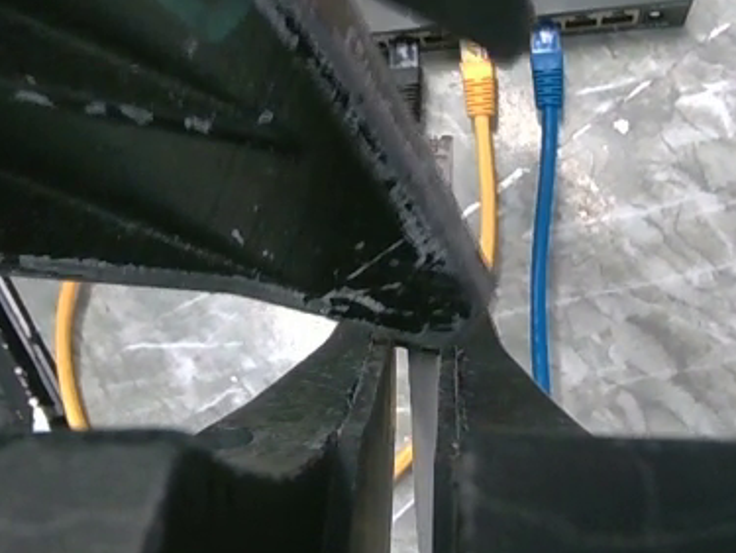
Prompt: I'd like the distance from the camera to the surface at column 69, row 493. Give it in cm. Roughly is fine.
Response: 4

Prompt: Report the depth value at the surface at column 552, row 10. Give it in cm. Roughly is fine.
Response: 29

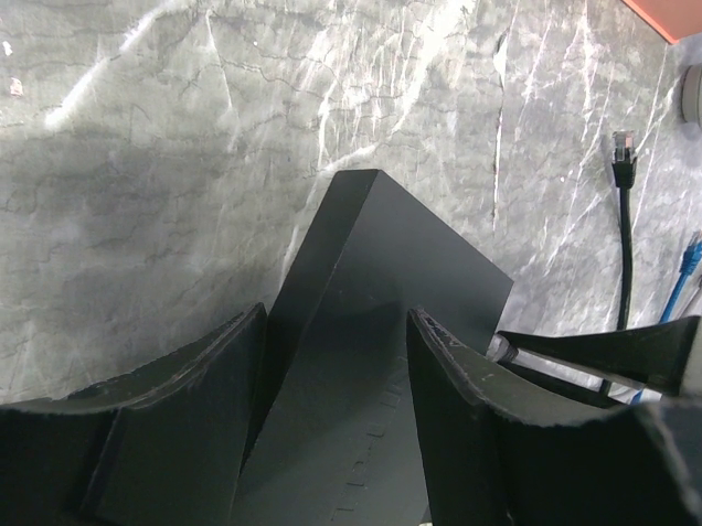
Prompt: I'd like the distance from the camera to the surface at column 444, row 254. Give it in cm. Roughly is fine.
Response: 17

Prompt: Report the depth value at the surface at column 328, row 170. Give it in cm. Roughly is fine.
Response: 16

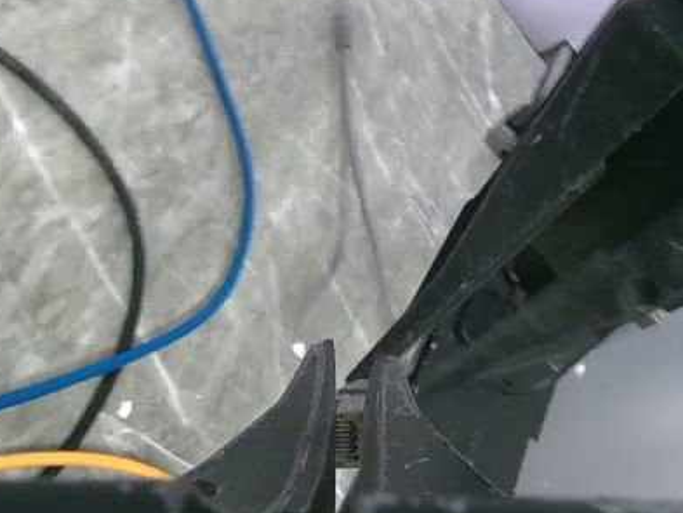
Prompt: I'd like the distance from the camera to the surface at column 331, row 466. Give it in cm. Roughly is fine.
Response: 8

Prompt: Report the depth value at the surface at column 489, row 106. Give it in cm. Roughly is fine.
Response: 59

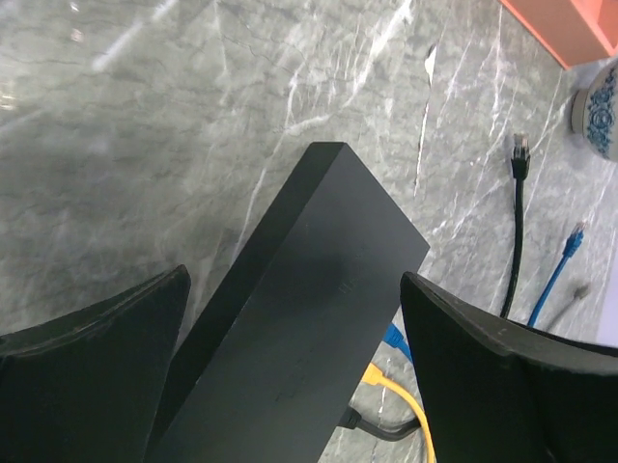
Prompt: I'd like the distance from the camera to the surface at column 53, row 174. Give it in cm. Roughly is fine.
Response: 13

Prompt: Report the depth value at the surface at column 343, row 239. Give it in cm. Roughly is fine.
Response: 19

